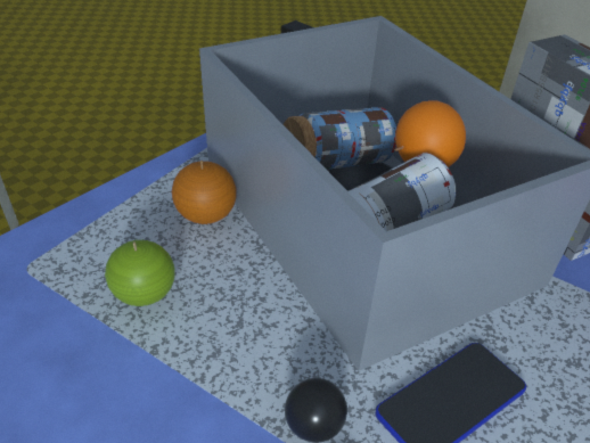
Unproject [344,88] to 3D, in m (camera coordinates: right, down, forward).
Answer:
(0.070, -0.186, 0.838)

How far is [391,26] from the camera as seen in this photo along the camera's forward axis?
782 millimetres

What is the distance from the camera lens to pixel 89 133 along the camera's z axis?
2381mm

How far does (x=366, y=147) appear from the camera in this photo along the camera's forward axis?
0.708 metres

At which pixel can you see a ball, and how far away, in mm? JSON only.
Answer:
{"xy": [316, 410], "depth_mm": 473}

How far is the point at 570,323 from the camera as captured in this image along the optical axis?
2.041ft

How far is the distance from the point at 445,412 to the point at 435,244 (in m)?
0.160

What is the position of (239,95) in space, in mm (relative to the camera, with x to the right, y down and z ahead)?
(-59, -134, 636)

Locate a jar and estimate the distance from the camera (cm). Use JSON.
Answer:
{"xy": [345, 136], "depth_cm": 69.0}

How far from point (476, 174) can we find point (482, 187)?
1.7cm

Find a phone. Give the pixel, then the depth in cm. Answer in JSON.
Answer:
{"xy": [449, 402], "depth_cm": 53.1}

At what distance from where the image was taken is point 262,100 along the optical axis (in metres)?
0.782

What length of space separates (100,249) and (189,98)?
2042 mm

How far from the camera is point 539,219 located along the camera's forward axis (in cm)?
55.8

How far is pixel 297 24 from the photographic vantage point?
7.745 feet

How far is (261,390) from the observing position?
54.4 cm
